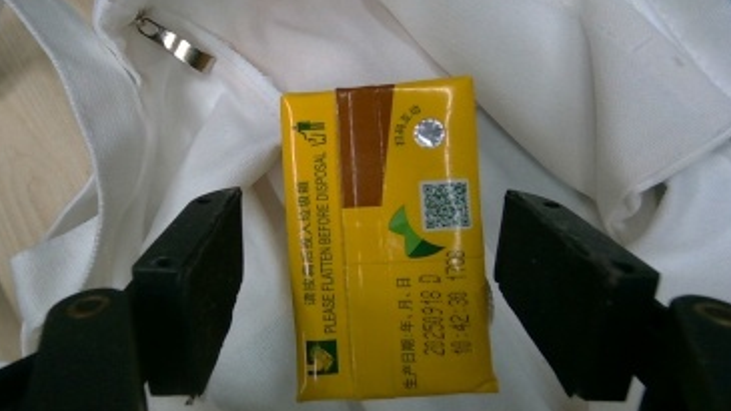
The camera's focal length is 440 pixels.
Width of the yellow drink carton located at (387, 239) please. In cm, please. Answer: 3.8 cm
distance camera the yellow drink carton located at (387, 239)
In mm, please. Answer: 86 mm
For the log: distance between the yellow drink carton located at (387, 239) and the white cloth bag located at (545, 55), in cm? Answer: 12.5 cm
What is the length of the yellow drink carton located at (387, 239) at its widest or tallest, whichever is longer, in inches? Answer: 2.4 in
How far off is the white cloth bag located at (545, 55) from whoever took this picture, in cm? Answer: 16.7 cm
